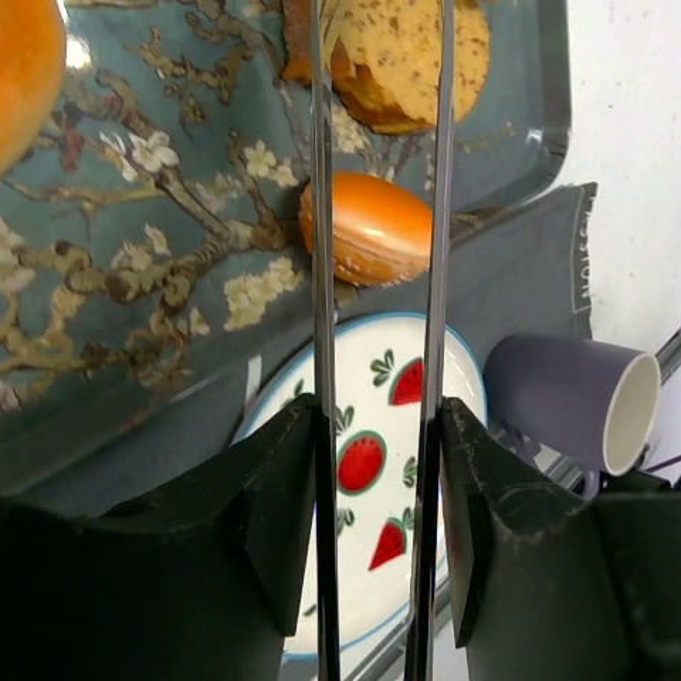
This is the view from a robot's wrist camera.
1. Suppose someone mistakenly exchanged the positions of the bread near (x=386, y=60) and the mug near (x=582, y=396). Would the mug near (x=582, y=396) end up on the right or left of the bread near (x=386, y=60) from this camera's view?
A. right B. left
B.
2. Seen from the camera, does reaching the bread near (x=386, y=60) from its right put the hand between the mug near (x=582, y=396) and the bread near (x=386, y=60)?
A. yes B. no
A.
